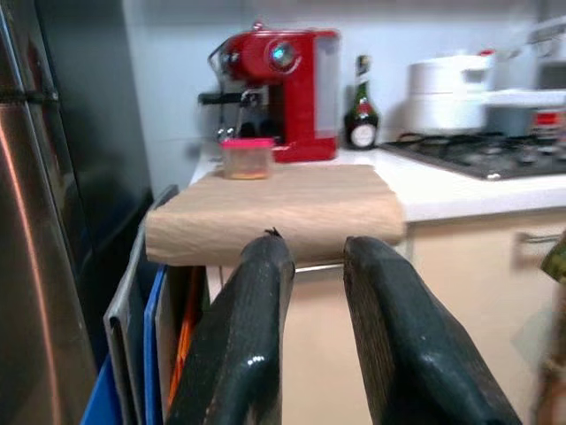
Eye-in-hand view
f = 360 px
How far away does the point at <523, 125> sit from the point where this was shot?

0.956 m.

Under 0.4 m from the camera, the point at <482, 121>?

No.

From the camera, how far is the point at <147, 251>?

0.484 m.

Which of the point at <42, 114> and the point at <371, 98> is the camera farther from?

The point at <371, 98>.

Say which is more distant from the camera: the point at <353, 197> or the point at <195, 142>.

The point at <195, 142>.

Distance, the point at <147, 251> to the point at <353, 197>?

0.298 m.

